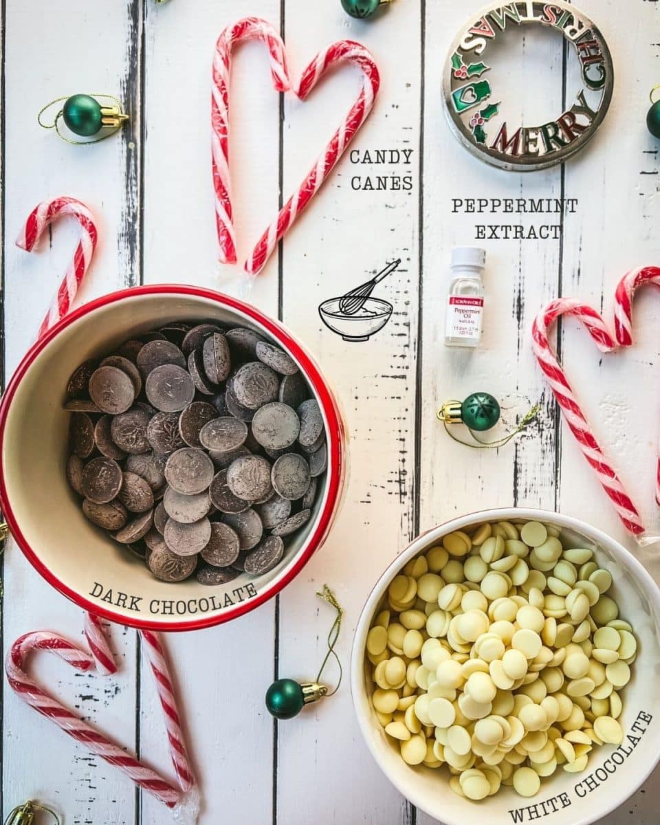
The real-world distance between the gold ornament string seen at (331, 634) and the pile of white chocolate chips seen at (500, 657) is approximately 0.097 m.
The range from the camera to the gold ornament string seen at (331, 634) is 0.551 m.
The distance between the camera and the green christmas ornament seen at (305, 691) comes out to 0.540 m.
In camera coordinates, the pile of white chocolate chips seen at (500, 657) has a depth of 0.490 m.
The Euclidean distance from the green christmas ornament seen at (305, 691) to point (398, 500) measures 0.105 m.
